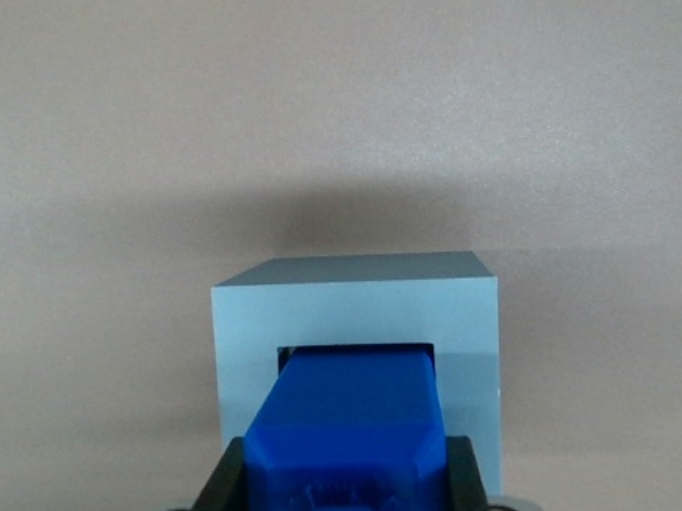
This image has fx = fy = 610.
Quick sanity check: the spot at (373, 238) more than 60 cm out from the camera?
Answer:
no
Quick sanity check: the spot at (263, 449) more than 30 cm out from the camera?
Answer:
no
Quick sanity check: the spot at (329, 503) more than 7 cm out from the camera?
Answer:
yes
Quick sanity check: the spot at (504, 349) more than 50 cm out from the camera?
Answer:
no
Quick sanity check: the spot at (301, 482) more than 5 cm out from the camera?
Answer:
yes
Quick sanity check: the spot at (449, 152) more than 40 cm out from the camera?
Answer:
no
